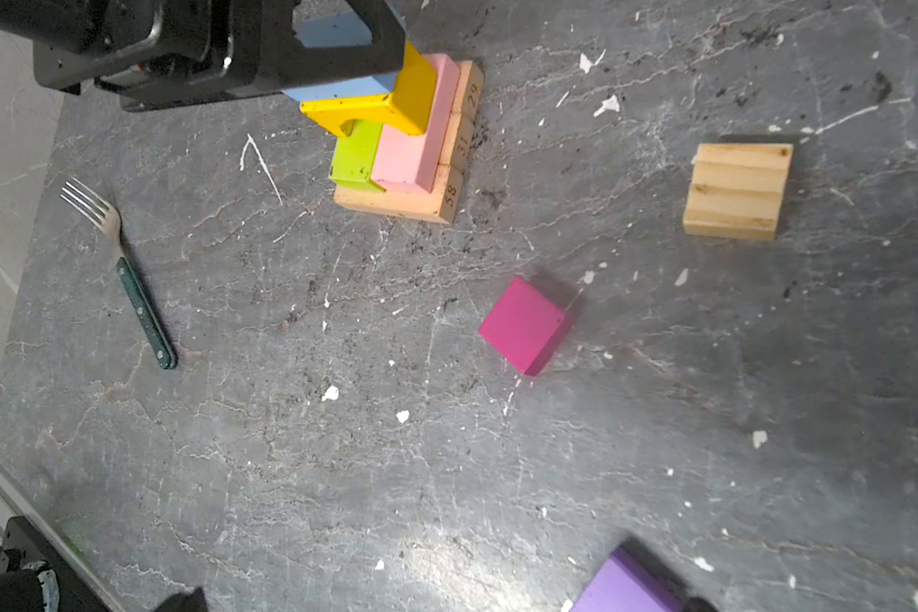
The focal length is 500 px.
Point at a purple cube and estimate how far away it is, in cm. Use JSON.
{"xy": [625, 609], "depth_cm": 18.1}
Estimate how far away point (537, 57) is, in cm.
24.3
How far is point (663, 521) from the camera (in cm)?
19.1
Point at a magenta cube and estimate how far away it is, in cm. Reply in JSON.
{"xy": [526, 327], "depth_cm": 21.4}
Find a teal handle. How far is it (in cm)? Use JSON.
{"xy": [149, 321], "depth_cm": 38.2}
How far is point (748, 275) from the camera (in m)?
0.186
